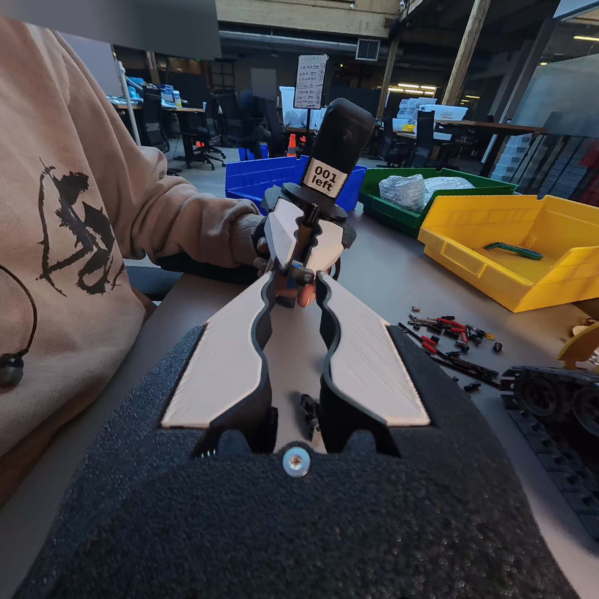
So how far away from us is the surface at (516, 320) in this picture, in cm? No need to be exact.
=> 33
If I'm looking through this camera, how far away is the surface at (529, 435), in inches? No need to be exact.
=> 8
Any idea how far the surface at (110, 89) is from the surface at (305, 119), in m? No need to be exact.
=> 1.73
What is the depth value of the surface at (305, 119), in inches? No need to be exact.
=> 100
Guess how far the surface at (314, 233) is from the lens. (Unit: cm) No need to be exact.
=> 22
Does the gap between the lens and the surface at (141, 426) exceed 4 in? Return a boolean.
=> false
